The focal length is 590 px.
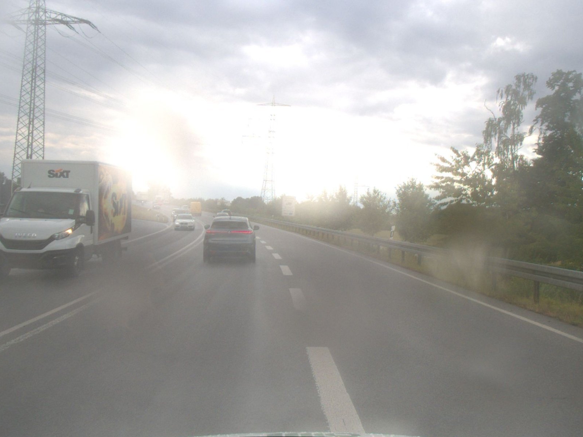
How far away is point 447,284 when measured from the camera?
1388cm

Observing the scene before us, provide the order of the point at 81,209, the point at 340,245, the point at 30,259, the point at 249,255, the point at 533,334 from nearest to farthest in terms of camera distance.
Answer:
the point at 533,334, the point at 30,259, the point at 81,209, the point at 249,255, the point at 340,245

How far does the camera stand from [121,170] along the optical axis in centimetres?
1867

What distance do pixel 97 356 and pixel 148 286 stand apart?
21.5ft

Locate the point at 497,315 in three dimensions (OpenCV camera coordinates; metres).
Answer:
(3.36, 1.52, 9.68)

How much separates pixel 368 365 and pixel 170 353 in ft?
7.24

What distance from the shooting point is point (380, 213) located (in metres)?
49.1

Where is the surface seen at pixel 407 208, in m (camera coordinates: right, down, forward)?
(7.60, -0.61, 38.62)

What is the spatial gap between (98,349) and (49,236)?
9.28 m

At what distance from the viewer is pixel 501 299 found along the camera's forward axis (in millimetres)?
11468

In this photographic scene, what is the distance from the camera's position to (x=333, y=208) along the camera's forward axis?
59.9m

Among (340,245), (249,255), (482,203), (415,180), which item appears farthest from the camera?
(415,180)

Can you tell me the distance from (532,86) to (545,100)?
2.79 m

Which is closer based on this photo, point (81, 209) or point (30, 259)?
point (30, 259)

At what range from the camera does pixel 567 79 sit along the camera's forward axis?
56679 mm

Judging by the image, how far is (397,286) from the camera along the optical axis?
1335 centimetres

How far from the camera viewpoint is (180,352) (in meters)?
6.67

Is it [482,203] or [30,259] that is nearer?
[30,259]

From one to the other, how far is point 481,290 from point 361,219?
118 feet

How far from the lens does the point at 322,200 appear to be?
228ft

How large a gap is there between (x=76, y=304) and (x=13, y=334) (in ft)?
9.08

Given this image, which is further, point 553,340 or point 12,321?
point 12,321

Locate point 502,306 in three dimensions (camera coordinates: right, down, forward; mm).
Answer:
(3748, 1494, 10524)
